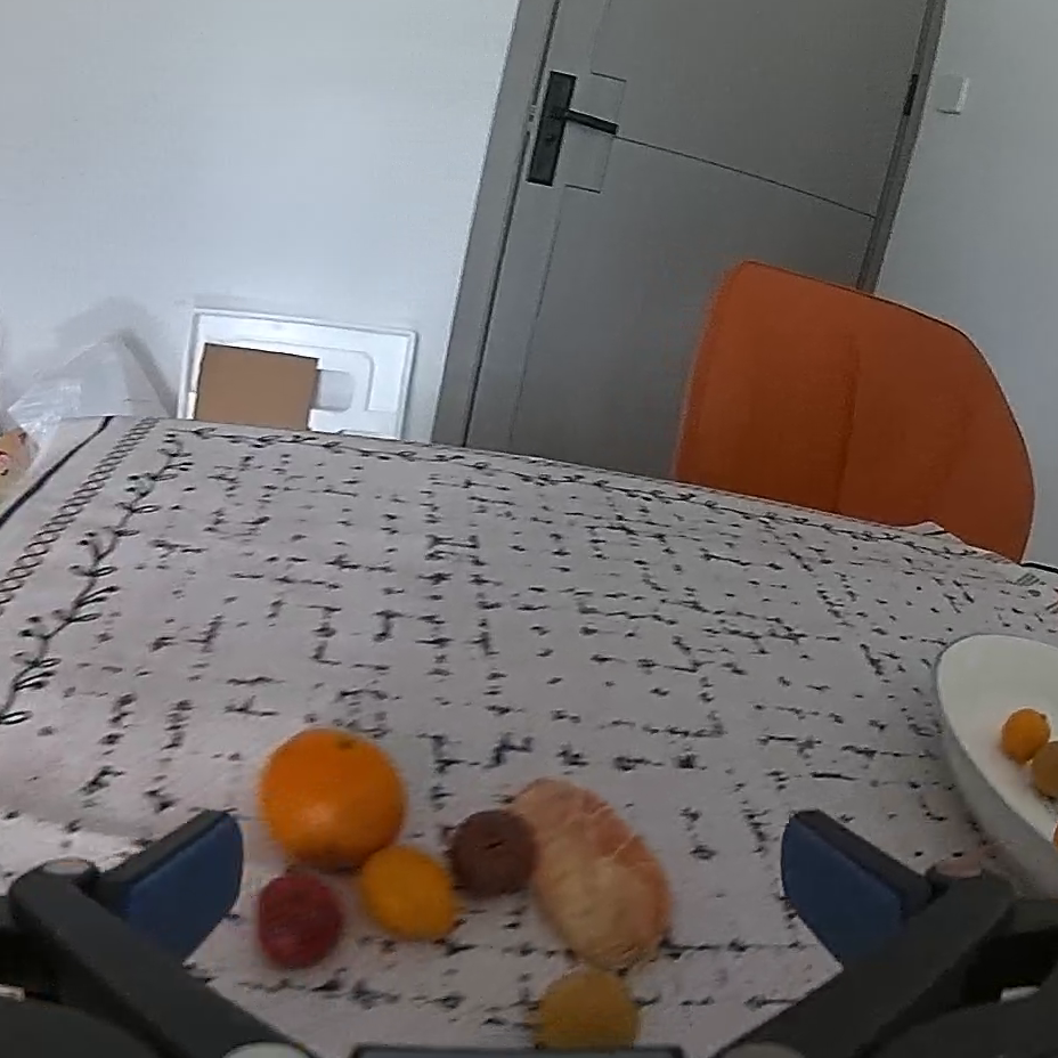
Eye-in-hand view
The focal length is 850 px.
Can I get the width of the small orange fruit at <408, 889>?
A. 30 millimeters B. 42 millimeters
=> A
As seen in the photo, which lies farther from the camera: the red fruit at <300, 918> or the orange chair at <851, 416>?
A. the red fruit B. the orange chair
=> B
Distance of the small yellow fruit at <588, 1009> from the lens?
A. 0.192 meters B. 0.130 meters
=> A
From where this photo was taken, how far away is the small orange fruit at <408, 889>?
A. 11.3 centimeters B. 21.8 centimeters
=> B
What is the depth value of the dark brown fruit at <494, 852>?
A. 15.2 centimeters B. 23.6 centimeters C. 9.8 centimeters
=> B
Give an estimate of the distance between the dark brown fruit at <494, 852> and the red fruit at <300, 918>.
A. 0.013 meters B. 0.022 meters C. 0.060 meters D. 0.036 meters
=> C
